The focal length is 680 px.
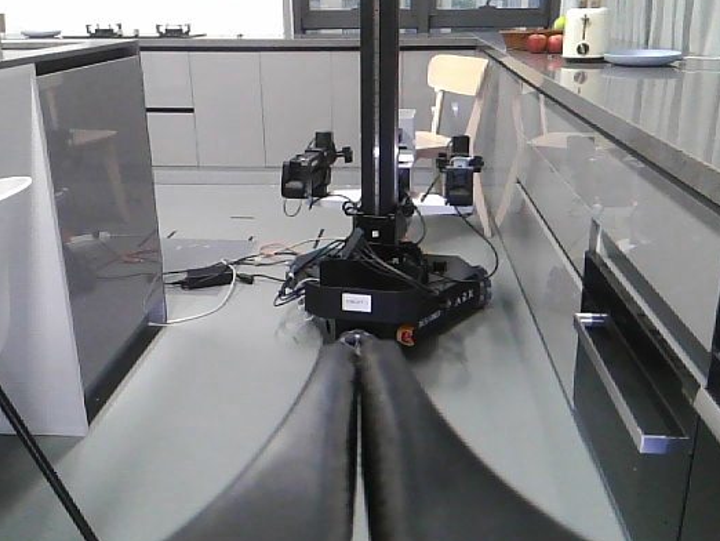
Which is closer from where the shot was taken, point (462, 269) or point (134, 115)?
point (134, 115)

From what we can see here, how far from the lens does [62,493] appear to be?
1326 mm

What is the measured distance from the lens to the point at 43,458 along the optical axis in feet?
4.262

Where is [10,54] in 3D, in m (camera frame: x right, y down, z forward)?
(-0.767, -0.474, 1.473)

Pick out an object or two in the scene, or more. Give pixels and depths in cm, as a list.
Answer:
- chair leg (44, 469): 130.0 cm

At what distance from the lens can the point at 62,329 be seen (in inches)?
64.89

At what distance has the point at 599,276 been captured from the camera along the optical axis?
1.363 m

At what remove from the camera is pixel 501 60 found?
250.5 cm

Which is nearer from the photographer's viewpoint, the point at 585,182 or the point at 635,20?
the point at 585,182

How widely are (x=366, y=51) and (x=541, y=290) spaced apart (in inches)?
34.42

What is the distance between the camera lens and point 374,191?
2.106m

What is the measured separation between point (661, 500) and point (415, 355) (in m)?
1.077

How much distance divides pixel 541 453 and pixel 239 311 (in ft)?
3.799

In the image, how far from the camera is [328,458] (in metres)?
0.082

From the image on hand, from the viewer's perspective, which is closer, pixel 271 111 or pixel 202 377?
pixel 202 377

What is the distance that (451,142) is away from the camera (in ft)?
7.634

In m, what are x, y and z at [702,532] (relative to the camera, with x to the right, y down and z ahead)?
(0.442, 0.336, 0.915)

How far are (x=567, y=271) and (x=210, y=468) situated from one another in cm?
96.6
